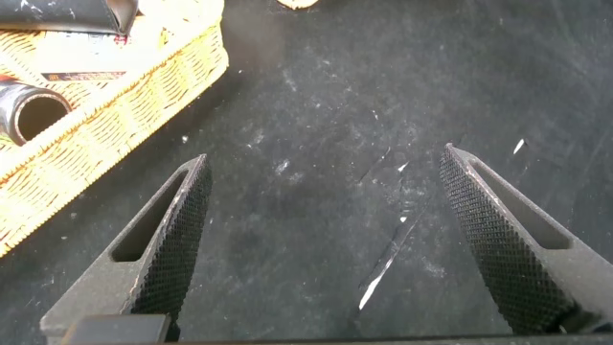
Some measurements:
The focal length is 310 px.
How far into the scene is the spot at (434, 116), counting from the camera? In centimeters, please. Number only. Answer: 30.9
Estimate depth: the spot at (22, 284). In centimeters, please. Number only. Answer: 21.6
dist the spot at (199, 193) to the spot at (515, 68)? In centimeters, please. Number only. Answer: 38.6
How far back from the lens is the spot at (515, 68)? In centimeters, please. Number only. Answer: 34.6
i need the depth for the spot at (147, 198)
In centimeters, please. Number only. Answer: 24.8
